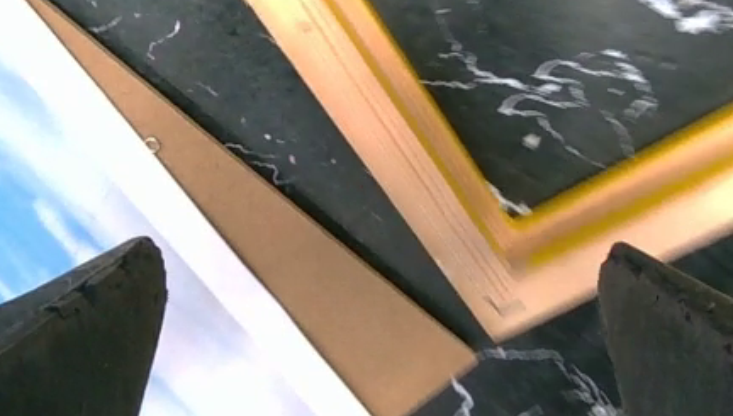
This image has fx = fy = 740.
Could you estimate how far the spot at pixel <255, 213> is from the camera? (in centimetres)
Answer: 20.9 cm
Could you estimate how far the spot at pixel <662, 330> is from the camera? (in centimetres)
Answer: 11.3 cm
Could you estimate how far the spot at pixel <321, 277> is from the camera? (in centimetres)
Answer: 21.8 cm
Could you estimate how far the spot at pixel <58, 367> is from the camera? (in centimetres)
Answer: 10.4 cm
